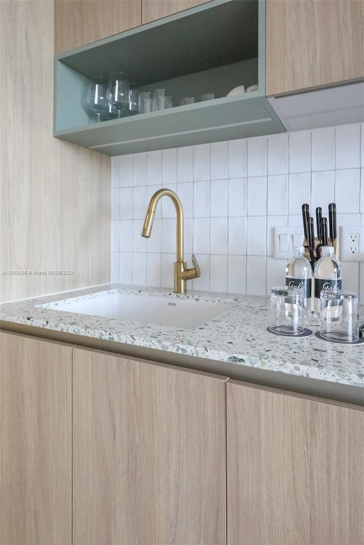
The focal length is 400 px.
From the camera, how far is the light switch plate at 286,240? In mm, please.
Looks like 1439 mm.

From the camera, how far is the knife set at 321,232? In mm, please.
Looks like 1236 mm.

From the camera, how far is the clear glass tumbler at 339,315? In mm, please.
Looks like 992 mm.

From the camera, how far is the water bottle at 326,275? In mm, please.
Looks like 1163 mm.

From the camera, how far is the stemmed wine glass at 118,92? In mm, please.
Looks like 1479 mm.

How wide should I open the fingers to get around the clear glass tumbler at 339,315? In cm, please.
The clear glass tumbler at 339,315: about 10 cm.

